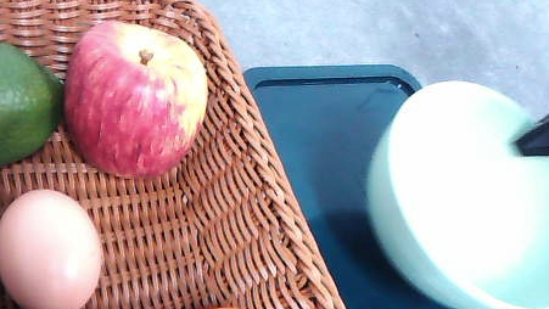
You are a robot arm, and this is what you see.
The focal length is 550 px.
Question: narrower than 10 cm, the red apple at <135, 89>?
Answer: yes

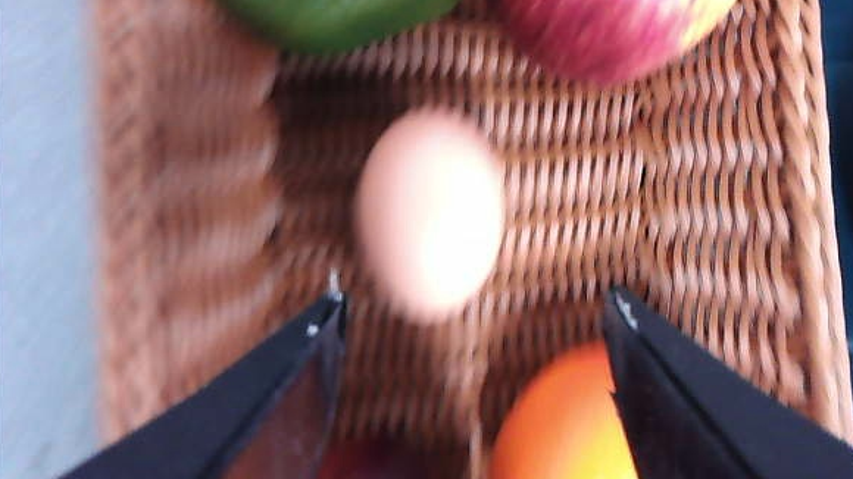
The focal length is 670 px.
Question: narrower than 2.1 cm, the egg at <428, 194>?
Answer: no

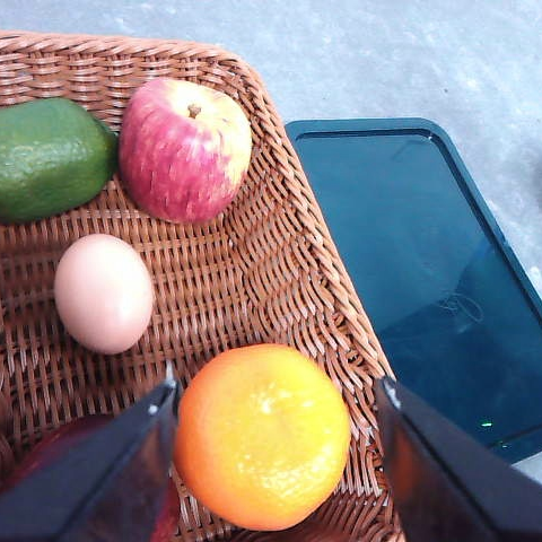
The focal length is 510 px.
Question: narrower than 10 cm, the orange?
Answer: yes

